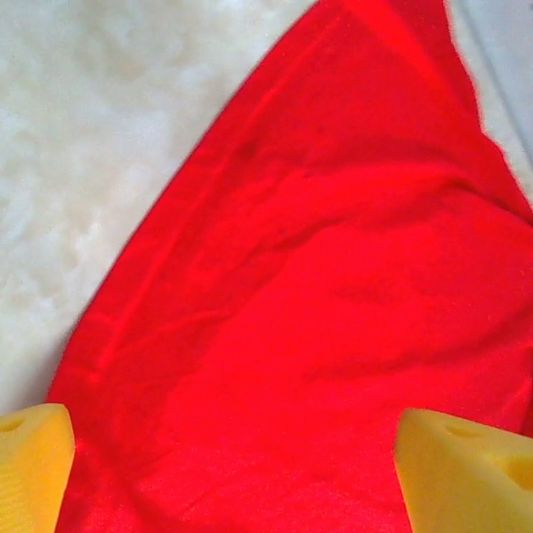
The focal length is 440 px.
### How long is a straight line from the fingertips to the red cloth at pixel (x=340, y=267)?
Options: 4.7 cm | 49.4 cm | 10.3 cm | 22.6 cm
22.6 cm

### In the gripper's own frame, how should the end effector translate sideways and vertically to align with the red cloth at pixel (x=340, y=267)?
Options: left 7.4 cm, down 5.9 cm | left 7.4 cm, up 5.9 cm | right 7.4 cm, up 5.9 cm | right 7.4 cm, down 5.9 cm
right 7.4 cm, down 5.9 cm

